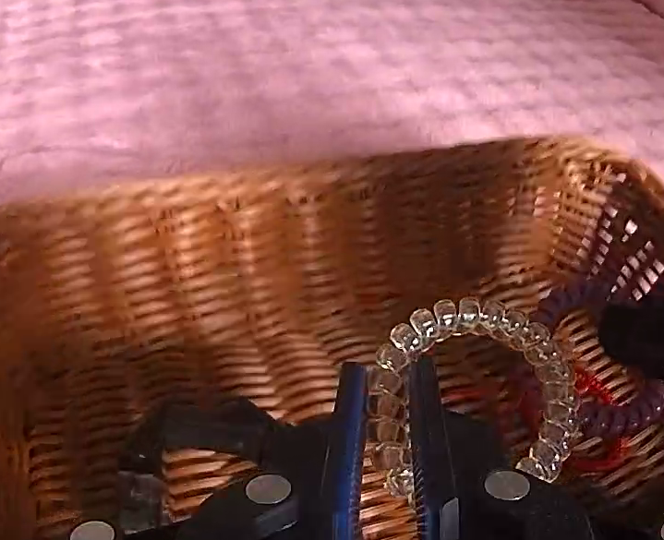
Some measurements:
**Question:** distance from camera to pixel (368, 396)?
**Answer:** Relative to the camera, pixel (368, 396) sits at a depth of 11.4 centimeters.

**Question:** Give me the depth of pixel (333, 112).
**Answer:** From the viewpoint of this photo, pixel (333, 112) is 32.4 centimeters away.

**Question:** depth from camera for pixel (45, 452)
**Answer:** Pixel (45, 452) appears at a camera distance of 16.8 centimeters.

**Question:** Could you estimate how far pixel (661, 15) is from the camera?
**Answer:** Relative to the camera, pixel (661, 15) sits at a depth of 57.0 centimeters.

